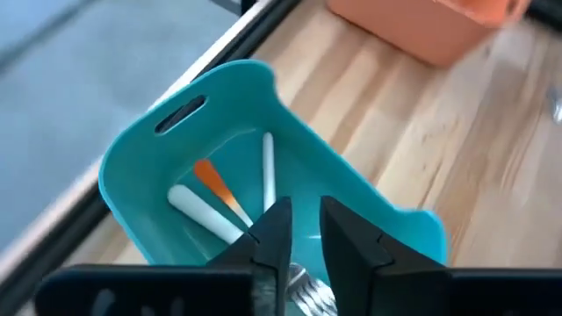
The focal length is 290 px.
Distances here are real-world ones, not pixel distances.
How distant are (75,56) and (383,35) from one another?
4.219ft

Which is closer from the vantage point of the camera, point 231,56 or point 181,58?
point 231,56

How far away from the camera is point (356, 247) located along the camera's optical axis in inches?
2.66

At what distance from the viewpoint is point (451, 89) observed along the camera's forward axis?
0.318m

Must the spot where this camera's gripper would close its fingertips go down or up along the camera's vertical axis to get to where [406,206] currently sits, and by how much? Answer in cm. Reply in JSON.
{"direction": "down", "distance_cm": 2.4}

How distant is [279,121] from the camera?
0.810 feet

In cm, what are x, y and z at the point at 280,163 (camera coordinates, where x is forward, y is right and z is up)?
(26.0, -0.2, -0.3)

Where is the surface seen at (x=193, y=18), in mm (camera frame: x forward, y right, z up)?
(1251, -396, 628)

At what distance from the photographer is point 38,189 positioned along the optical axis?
94.1cm

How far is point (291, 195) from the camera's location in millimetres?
252

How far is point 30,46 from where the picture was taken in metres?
1.141

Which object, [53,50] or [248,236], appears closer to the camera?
[248,236]

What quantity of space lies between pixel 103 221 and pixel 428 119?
0.325 metres

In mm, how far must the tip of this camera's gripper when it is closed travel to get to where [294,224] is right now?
139

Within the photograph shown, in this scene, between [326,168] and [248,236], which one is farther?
[326,168]

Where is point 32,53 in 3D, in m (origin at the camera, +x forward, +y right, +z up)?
(1.132, -1.009, 0.433)

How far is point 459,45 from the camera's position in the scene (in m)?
0.291

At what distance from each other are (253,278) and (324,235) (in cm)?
6.3

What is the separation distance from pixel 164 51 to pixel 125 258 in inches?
45.33

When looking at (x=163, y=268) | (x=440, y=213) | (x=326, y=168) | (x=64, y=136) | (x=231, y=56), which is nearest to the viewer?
(x=163, y=268)

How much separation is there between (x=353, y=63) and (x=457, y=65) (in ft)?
0.415

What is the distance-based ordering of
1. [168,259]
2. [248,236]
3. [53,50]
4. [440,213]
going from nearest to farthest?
[248,236] → [168,259] → [440,213] → [53,50]

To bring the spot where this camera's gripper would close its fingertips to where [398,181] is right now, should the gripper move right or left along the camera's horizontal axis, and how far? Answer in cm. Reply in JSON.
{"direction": "right", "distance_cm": 10.0}

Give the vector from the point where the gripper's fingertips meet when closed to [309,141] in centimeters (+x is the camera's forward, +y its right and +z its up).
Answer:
(12.4, 1.2, 3.4)

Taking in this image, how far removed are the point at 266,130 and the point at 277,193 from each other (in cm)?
5.9

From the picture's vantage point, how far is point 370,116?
0.970 feet

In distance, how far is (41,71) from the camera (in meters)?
1.109
